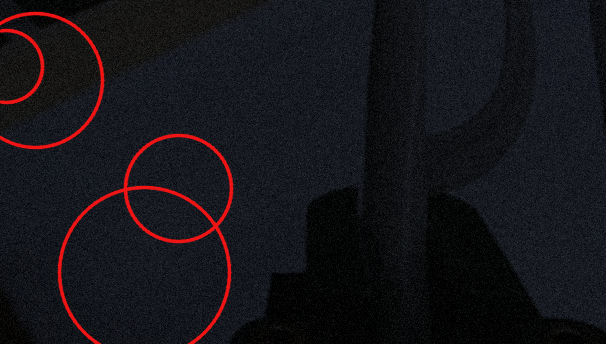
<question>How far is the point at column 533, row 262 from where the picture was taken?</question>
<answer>About 34.2 centimetres.</answer>
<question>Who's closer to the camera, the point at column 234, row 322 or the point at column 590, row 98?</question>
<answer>The point at column 234, row 322.</answer>
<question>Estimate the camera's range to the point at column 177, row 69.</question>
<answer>About 43.1 centimetres.</answer>
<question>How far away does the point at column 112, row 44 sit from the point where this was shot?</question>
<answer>About 47.0 centimetres.</answer>
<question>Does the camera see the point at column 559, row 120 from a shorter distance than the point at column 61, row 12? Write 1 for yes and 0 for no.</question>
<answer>1</answer>
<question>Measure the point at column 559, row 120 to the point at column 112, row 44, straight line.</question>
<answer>About 32.4 centimetres.</answer>
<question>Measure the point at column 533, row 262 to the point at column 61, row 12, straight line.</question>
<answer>About 144.1 centimetres.</answer>
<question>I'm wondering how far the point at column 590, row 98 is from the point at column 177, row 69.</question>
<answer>About 28.6 centimetres.</answer>
